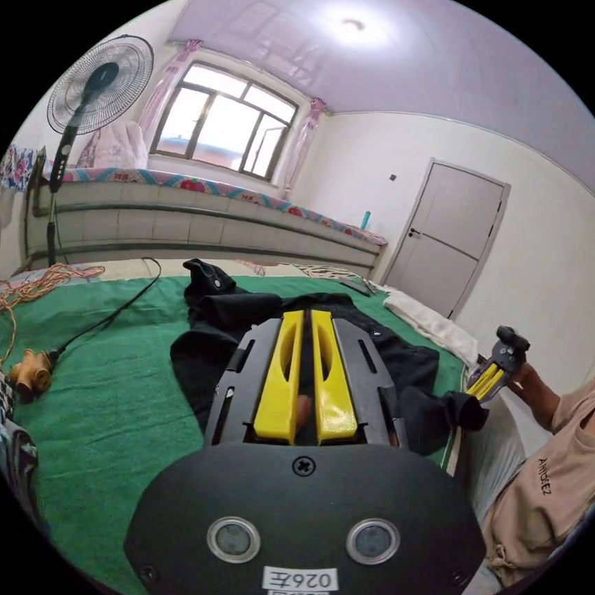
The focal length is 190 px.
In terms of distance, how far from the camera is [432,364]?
45.3cm

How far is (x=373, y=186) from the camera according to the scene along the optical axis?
2.50m

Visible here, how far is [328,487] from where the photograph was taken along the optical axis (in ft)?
0.12

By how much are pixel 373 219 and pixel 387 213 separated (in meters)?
0.22

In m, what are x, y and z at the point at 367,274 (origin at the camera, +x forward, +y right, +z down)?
(2.689, 1.003, -0.343)

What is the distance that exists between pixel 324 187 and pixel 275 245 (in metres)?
2.27

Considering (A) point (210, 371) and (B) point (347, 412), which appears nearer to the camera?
(B) point (347, 412)

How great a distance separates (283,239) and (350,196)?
1914mm

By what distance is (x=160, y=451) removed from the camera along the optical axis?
147 millimetres

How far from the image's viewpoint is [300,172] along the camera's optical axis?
127.66 inches

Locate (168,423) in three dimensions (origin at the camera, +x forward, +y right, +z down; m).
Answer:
(0.184, -0.168, 0.153)

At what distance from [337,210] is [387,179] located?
93.1 cm

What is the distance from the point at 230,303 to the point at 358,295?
67.7cm

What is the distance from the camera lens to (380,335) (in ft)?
1.77

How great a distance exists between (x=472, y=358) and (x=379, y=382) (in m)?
0.92

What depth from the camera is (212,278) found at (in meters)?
0.48

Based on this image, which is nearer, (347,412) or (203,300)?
(347,412)

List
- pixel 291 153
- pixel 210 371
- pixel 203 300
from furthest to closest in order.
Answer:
pixel 291 153 > pixel 203 300 > pixel 210 371

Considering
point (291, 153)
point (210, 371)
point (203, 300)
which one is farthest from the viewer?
point (291, 153)

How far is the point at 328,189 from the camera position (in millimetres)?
3028

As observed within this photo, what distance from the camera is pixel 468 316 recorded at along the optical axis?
174.9cm

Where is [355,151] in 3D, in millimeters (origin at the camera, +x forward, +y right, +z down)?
(2613, 882, -2404)

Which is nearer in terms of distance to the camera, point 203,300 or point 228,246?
point 203,300
